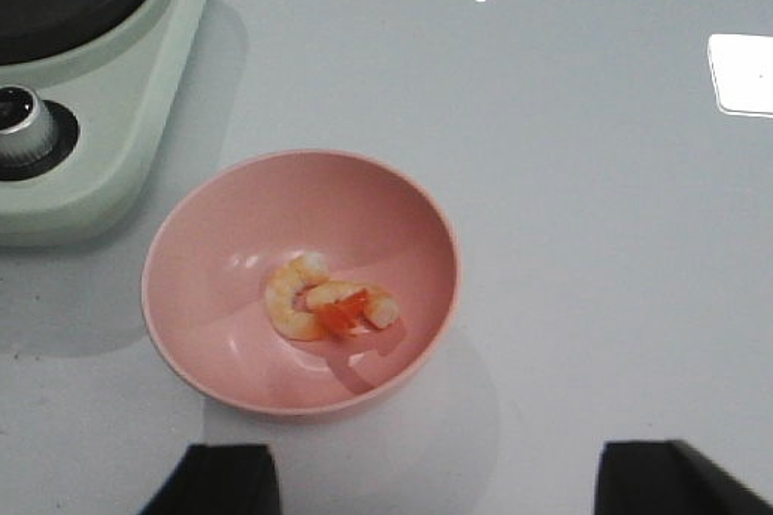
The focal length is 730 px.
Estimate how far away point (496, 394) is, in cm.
34.8
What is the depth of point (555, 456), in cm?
33.4
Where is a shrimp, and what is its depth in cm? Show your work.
Pixel: (308, 270)
Edges: (296, 257), (296, 339)
Apparent size = 339 - 257 = 82 px
Real size ≈ 4.1 cm
Distance = focal length * real size / apparent size = 730 * 4.1 / 82 = 36.5 cm
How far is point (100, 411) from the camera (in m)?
0.340
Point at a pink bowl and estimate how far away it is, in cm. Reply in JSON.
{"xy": [340, 205], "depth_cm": 35.8}
